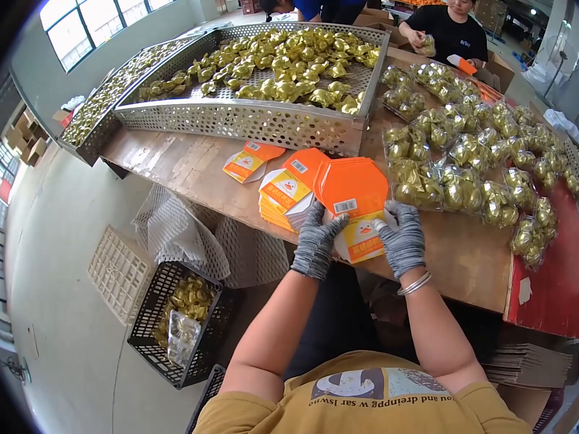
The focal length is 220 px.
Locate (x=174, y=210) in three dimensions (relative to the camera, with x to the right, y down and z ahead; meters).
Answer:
(-0.574, -0.033, 1.013)

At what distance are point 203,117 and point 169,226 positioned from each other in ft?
1.827

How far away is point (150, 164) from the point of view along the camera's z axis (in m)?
0.636

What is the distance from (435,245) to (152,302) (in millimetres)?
974

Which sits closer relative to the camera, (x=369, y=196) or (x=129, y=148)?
(x=369, y=196)

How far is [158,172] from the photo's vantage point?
23.79 inches

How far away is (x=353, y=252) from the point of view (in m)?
0.380

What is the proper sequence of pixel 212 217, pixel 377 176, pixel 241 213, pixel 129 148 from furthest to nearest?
1. pixel 212 217
2. pixel 129 148
3. pixel 241 213
4. pixel 377 176

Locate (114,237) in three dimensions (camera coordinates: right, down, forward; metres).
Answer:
(-0.842, 0.090, 0.825)

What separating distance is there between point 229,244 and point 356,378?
75.3 centimetres

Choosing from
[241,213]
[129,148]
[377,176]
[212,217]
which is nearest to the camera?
[377,176]

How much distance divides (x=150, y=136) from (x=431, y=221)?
0.974 m

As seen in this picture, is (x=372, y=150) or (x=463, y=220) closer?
(x=463, y=220)

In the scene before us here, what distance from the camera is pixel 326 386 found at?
0.230 meters

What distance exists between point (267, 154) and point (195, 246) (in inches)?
19.58

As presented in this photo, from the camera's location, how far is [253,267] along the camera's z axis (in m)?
0.922

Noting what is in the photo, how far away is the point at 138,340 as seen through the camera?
65.8 cm

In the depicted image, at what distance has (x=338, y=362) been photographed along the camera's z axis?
0.372 metres

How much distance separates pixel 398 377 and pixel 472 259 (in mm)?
325

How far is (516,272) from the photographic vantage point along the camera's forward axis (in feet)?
1.017

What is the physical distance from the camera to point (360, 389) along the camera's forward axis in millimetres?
211

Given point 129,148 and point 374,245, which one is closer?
point 374,245

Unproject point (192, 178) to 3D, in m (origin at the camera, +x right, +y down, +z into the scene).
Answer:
(-0.269, -0.106, 0.569)
